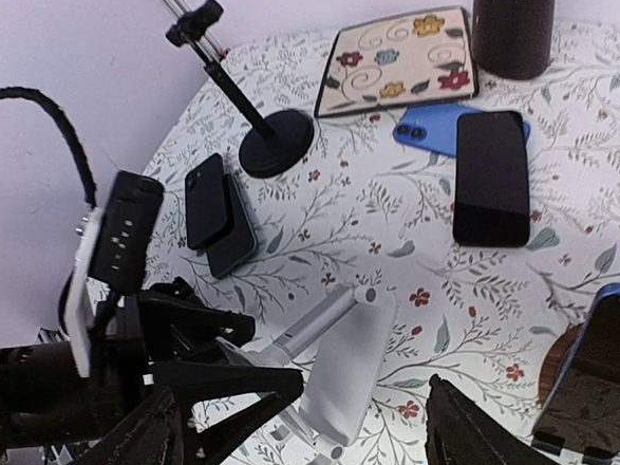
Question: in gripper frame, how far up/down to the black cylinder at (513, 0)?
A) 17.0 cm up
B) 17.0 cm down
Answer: A) 17.0 cm up

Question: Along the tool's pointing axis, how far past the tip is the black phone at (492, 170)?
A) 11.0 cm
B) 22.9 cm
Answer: B) 22.9 cm

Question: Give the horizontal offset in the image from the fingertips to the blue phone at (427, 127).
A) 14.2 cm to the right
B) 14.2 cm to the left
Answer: A) 14.2 cm to the right

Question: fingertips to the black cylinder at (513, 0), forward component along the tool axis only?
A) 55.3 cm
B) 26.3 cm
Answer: B) 26.3 cm

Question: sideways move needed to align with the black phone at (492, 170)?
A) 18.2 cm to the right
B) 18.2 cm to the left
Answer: A) 18.2 cm to the right

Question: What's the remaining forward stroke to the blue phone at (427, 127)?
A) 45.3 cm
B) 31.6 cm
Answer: B) 31.6 cm

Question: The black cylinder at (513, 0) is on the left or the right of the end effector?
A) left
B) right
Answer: B) right

